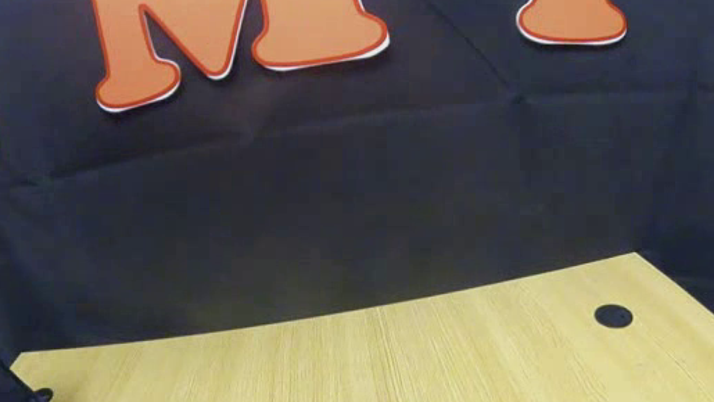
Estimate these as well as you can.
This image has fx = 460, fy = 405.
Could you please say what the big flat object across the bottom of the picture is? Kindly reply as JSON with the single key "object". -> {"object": "wooden table"}
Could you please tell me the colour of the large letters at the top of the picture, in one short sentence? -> The large letters are orange with a darker, reddish-orange outline.
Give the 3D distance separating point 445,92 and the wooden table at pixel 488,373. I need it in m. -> About 0.362 m
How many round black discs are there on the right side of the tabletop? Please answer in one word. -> One
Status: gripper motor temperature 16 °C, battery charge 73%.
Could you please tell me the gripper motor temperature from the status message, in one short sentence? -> The gripper motor temperature is 16 °C.
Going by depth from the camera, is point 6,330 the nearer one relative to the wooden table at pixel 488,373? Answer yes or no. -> No
